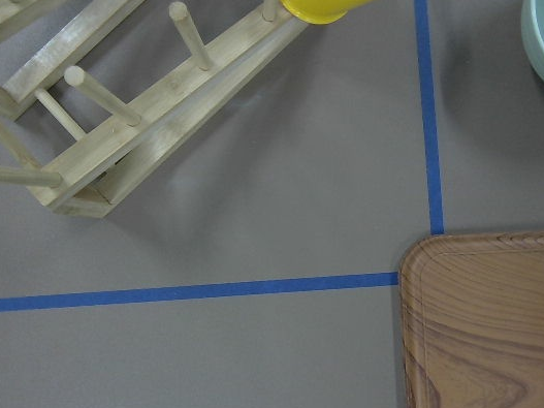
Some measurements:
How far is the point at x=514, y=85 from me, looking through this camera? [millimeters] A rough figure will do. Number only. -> 368
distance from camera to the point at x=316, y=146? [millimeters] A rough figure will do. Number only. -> 371
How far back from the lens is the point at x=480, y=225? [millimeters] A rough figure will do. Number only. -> 361
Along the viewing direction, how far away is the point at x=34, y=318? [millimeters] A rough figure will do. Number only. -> 370
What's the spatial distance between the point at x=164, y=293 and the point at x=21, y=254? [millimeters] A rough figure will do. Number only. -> 114
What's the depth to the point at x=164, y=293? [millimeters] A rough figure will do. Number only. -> 368
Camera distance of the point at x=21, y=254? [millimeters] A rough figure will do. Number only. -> 374
